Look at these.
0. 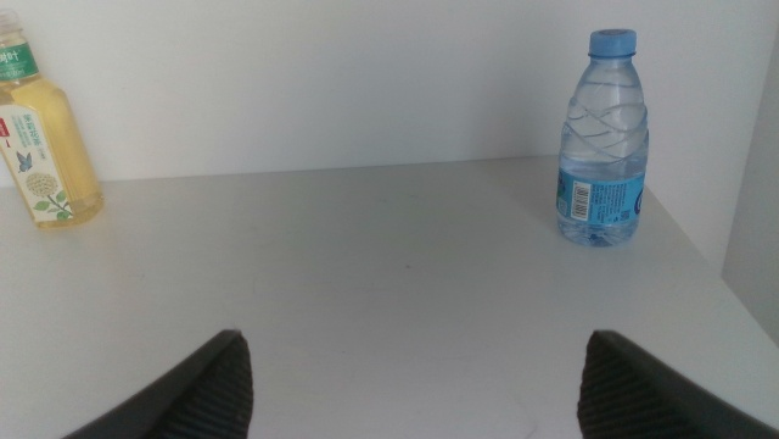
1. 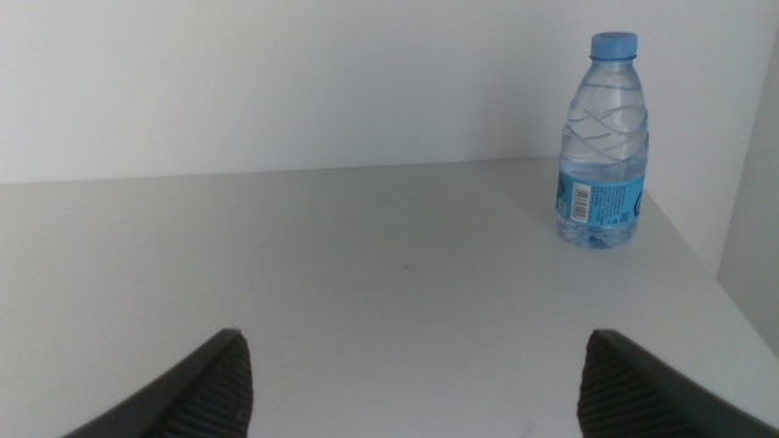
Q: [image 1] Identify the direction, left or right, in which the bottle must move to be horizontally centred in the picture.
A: left
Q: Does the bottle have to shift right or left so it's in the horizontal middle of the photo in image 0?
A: left
